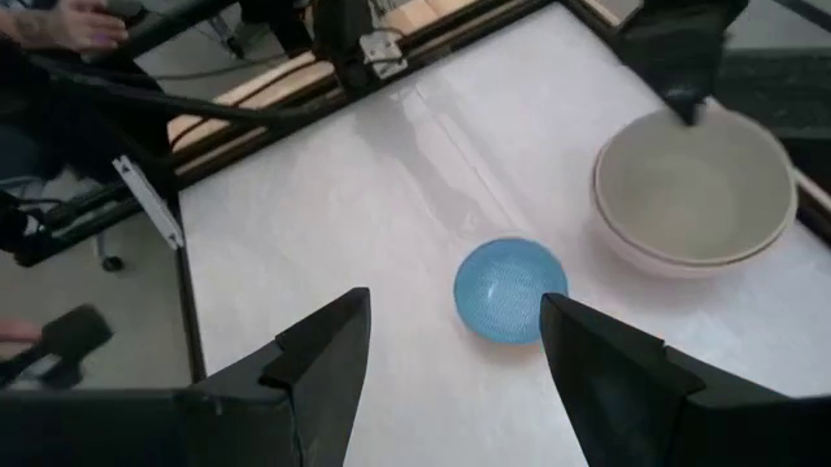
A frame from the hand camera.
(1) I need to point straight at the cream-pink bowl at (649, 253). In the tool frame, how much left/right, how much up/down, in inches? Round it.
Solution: 9 in to the right, then 4 in down
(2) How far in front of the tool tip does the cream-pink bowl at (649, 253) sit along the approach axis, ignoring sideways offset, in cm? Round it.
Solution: 29 cm
